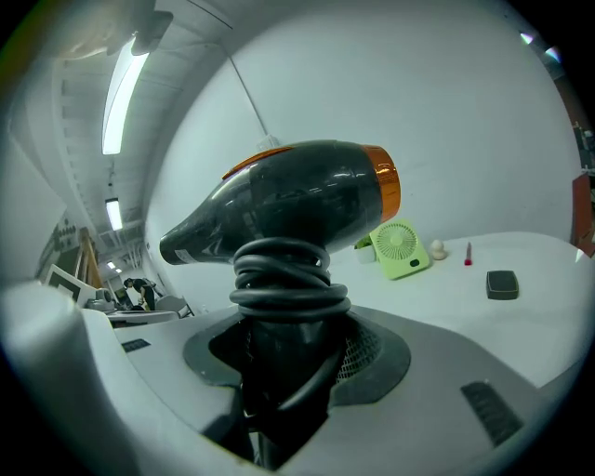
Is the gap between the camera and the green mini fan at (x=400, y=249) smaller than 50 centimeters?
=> Yes.
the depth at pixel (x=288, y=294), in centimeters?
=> Estimated at 7.2 centimeters.
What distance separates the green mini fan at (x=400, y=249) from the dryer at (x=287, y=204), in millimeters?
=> approx 396 millimeters
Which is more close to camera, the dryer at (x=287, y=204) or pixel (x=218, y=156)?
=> Should be the dryer at (x=287, y=204).
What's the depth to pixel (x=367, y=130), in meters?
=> The camera is 0.391 meters from pixel (x=367, y=130).
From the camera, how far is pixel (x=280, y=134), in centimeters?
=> Its depth is about 51.8 centimeters.
